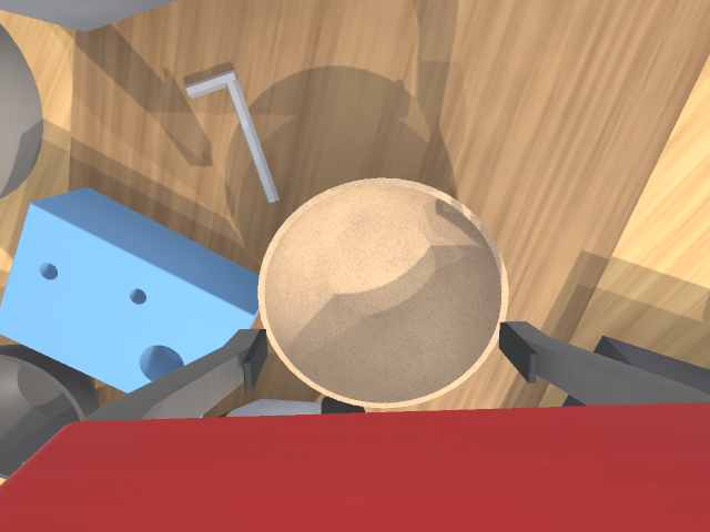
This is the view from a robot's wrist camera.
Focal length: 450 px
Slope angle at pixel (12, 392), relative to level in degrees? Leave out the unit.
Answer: 39
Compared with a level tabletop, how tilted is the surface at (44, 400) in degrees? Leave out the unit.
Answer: 0
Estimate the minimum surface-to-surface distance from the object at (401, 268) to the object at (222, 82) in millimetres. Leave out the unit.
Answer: 22
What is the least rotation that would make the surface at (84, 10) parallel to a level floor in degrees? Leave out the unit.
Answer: 90
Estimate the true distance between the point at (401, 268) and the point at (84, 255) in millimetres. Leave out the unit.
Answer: 144
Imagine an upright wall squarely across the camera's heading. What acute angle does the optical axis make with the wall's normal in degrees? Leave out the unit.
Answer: 71
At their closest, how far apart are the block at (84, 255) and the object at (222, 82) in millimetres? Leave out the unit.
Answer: 38
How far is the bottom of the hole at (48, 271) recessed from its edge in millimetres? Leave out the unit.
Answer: 7
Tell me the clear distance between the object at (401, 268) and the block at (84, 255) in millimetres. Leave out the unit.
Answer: 5
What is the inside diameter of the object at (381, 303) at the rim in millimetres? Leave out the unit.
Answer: 99
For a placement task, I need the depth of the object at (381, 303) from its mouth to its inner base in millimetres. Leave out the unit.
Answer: 43
